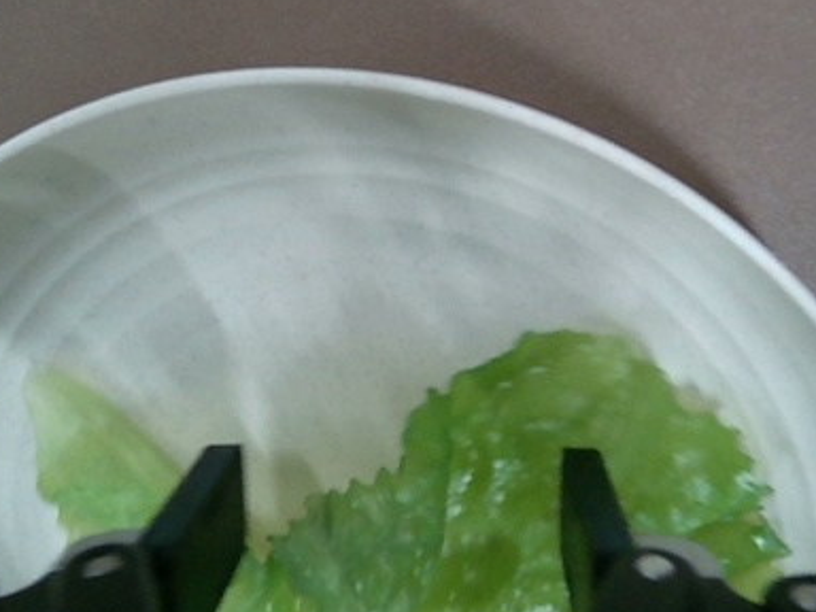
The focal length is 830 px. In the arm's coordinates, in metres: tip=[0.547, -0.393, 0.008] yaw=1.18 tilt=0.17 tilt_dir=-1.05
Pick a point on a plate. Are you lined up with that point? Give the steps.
Plate: pixel (402, 86)
Spot straight below the gripper: (399, 516)
Error right in the image: about 0.004 m
Error up in the image: about 0.086 m
Image right, in the arm's axes = (cos(yaw), sin(yaw)) = (cos(1.18), sin(1.18)) = (0.381, 0.925)
Image up, in the arm's axes = (-sin(yaw), cos(yaw)) = (-0.925, 0.381)
Move = error right * image right + error up * image up = 0.004 * (0.381, 0.925) + 0.086 * (-0.925, 0.381) = (-0.078, 0.036) m
New position = tip + move = (0.547, -0.393) + (-0.078, 0.036) = (0.469, -0.357) m
Distance to move = sqrt((-0.078)^2 + 0.036^2) = 0.086 m
Lined up (within 0.02 m)? 0.086 >= 0.02, so no
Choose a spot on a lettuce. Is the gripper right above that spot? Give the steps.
Lettuce: pixel (498, 525)
Spot straight below the gripper: (399, 516)
Error right in the image: about 0.021 m
Error up in the image: about 0.002 m
Image right, in the arm's axes = (cos(yaw), sin(yaw)) = (cos(1.18), sin(1.18)) = (0.381, 0.925)
Image up, in the arm's axes = (-sin(yaw), cos(yaw)) = (-0.925, 0.381)
Move = error right * image right + error up * image up = 0.021 * (0.381, 0.925) + 0.002 * (-0.925, 0.381) = (0.006, 0.020) m
New position = tip + move = (0.547, -0.393) + (0.006, 0.020) = (0.553, -0.373) m
Distance to move = sqrt(0.006^2 + 0.020^2) = 0.021 m
Lined up (within 0.02 m)? 0.021 >= 0.02, so no
